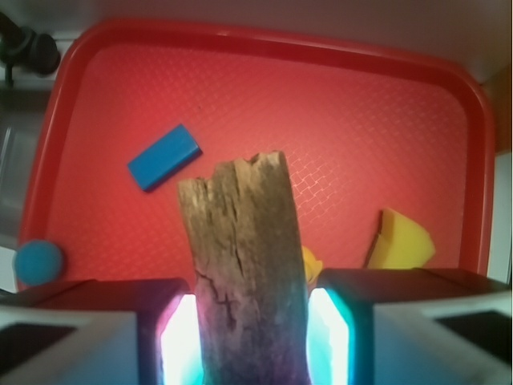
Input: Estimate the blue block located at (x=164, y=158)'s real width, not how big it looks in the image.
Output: 3.2 centimetres
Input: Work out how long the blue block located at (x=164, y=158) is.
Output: 6.2 centimetres
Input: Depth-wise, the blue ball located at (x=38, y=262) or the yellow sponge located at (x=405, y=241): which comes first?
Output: the yellow sponge
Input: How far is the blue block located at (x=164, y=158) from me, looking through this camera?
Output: 22.9 centimetres
